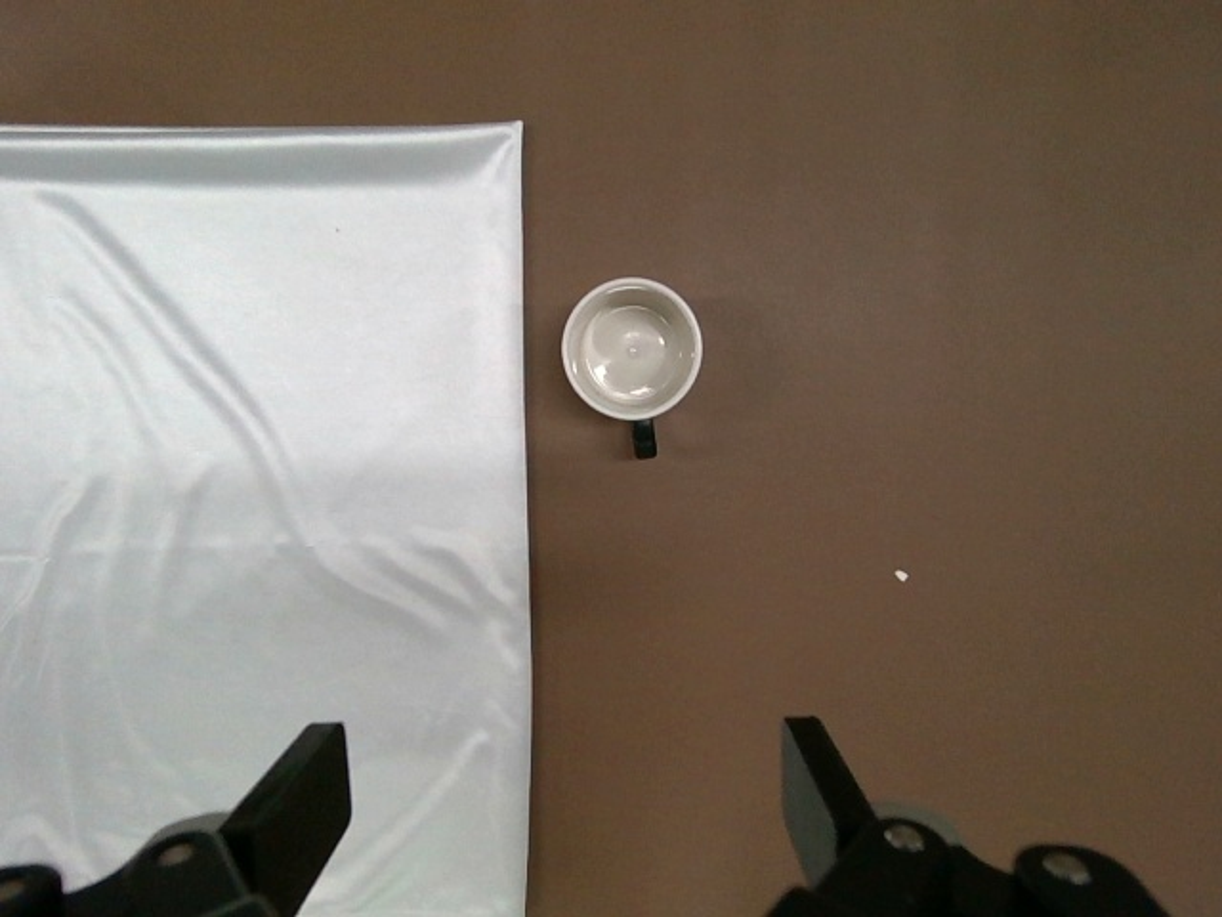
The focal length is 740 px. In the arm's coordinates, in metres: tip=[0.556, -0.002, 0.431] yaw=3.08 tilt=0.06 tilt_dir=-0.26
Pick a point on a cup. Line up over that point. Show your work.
Cup: pixel (631, 344)
Where the gripper would land: (629, 479)
Offset right in the picture ≈ 0.002 m
Offset up in the picture ≈ 0.106 m
Picture right, in the arm's axes = (cos(yaw), sin(yaw)) = (cos(3.08), sin(3.08)) = (-0.998, 0.062)
Picture up, in the arm's axes = (-sin(yaw), cos(yaw)) = (-0.062, -0.998)
Move = offset right · picture right + offset up · picture up = 0.002 · (-0.998, 0.062) + 0.106 · (-0.062, -0.998) = (-0.009, -0.106) m
New position = tip + move = (0.556, -0.002) + (-0.009, -0.106) = (0.547, -0.108) m
Length of the move = √((-0.009)² + (-0.106)²) = 0.106 m
Lined up before the move (within 0.02 m)? 0.106 ≥ 0.02, so no
